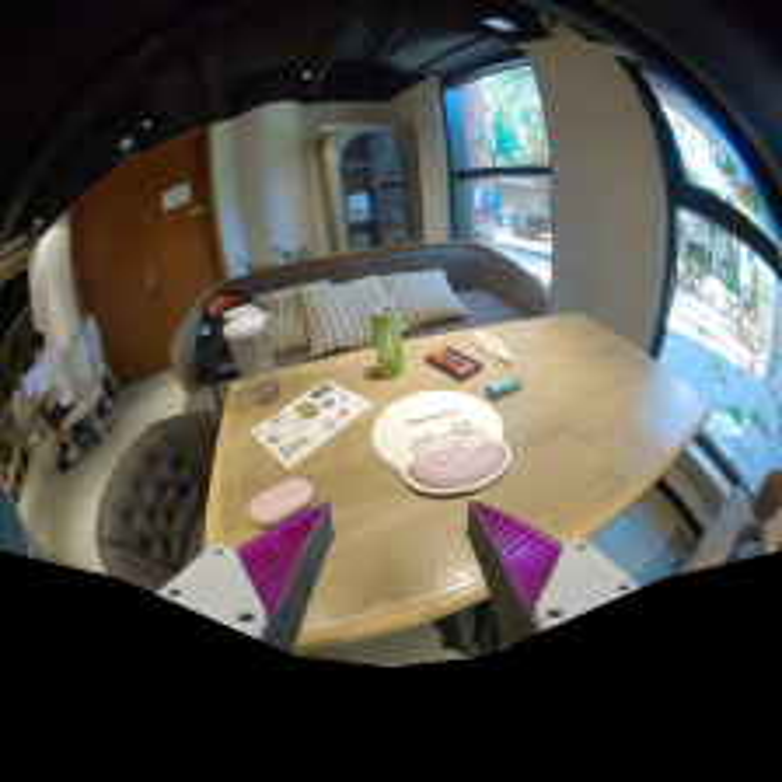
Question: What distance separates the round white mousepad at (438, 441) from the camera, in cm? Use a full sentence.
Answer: In camera coordinates, the round white mousepad at (438, 441) has a depth of 50.0 centimeters.

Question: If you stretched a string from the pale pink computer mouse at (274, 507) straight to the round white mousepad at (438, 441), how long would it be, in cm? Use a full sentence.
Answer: Taking depth into account, the pale pink computer mouse at (274, 507) and the round white mousepad at (438, 441) are 28.1 centimeters apart.

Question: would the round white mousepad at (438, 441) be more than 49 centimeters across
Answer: No

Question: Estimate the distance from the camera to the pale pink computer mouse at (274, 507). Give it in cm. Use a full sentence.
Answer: Looking through the camera, the pale pink computer mouse at (274, 507) is about 39.4 centimeters away.

